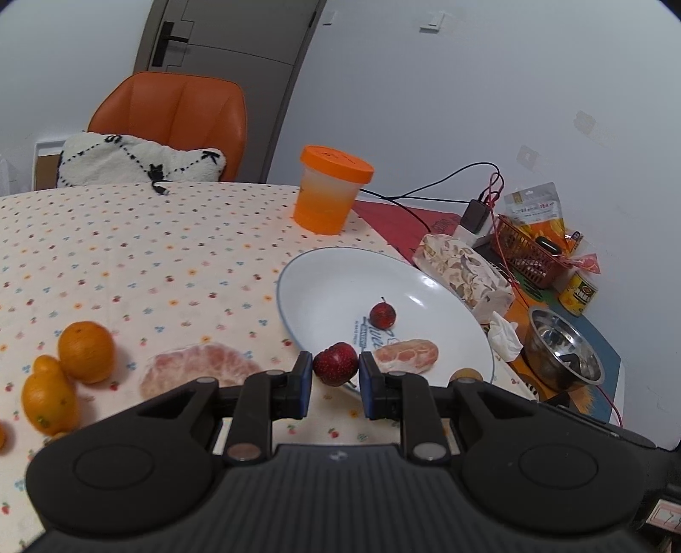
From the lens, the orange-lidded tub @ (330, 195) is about 0.409 m away.
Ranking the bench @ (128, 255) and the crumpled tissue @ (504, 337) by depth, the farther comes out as the crumpled tissue.
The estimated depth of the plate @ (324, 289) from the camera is 0.306 m.
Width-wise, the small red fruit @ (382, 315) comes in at 0.026 m.
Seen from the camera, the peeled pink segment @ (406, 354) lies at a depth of 0.249 m.
